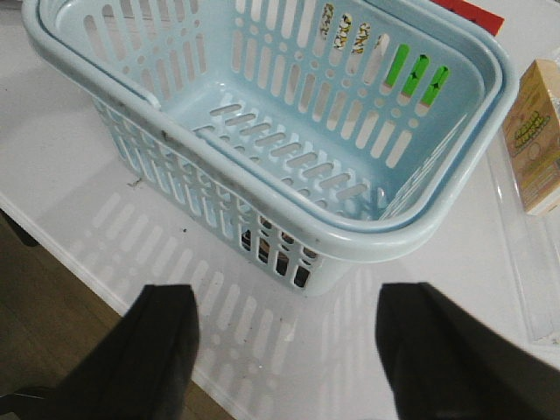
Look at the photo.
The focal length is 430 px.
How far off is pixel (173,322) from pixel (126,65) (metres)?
That's roughly 0.354 metres.
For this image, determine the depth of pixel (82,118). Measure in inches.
Pixel (82,118) sits about 18.8 inches away.
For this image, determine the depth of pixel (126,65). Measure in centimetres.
I'd say 39.4 centimetres.
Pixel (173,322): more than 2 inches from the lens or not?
Yes.
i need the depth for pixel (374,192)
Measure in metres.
Its depth is about 0.461 metres.
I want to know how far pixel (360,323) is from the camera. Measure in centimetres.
39.3 centimetres from the camera.
